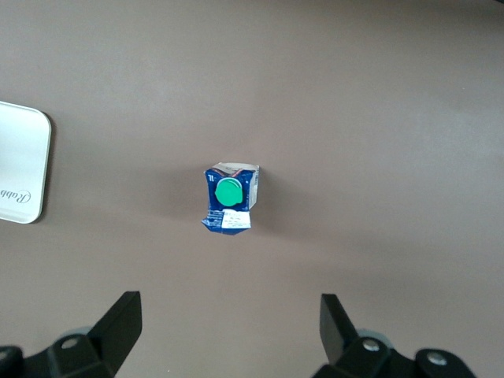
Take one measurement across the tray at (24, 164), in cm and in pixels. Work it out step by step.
Actual size ≈ 22.0 cm
Opposite edges: (25, 107), (25, 223)
Size in the image = 223 − 107 = 116 px
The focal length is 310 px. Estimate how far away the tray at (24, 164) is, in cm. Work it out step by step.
Distance = focal length × actual size / size in the image = 310 × 22.0 / 116 = 58.8 cm
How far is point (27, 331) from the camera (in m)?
0.631
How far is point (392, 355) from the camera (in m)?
0.102
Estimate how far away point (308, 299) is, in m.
0.595
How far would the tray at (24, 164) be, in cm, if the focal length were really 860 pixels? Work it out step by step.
Distance = focal length × actual size / size in the image = 860 × 22.0 / 116 = 163.1 cm
